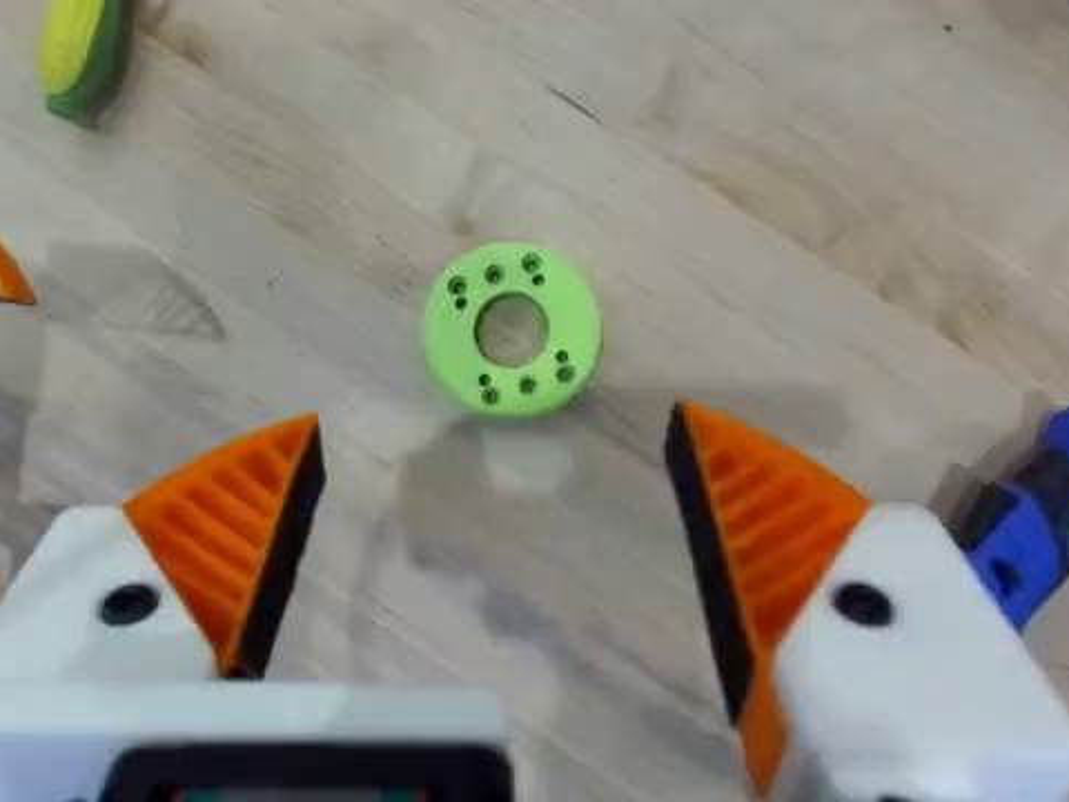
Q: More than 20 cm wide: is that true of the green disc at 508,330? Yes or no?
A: No
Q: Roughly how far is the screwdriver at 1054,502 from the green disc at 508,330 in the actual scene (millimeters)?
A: ~266 mm
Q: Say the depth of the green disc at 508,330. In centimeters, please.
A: Around 42.4 cm.
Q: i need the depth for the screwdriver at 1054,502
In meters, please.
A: Estimated at 0.373 m.
